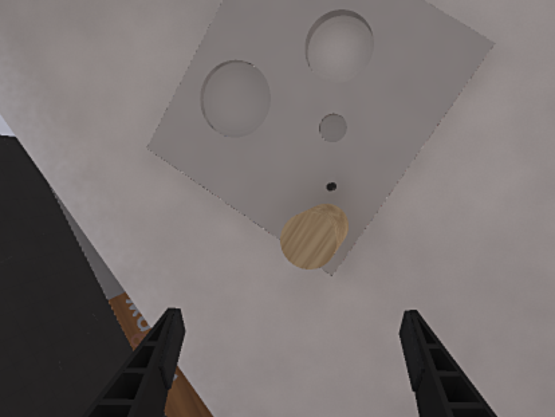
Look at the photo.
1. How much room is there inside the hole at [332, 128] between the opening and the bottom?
0.004 m
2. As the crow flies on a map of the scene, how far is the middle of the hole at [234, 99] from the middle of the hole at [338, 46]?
0.068 m
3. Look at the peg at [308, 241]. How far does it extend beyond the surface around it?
0.060 m
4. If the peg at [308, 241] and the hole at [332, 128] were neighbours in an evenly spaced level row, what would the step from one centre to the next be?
0.058 m
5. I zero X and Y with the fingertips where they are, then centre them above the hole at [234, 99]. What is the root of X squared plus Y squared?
0.111 m
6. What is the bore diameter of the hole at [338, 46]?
0.039 m
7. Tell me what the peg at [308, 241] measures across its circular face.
0.027 m
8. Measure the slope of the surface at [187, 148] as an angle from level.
0 deg
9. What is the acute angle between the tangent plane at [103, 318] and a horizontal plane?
90 deg
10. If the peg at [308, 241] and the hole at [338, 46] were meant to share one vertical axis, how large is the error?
0.103 m
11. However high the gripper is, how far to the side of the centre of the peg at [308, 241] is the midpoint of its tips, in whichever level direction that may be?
0.017 m
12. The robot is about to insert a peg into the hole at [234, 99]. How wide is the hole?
0.045 m
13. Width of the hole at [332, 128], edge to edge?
0.016 m
